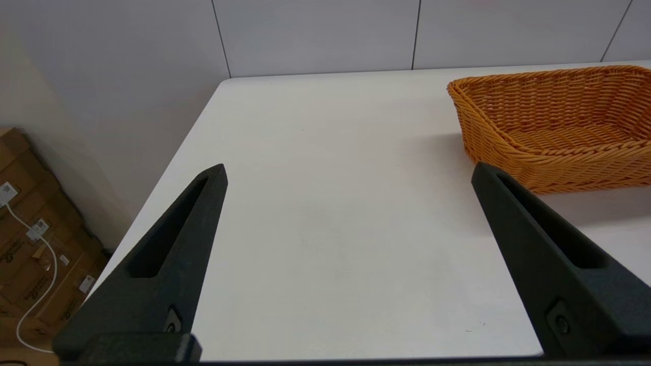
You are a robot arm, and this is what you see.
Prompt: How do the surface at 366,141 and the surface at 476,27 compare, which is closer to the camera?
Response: the surface at 366,141

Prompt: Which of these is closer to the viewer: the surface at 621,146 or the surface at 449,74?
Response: the surface at 621,146

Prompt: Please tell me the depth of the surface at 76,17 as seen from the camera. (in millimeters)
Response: 627 millimetres

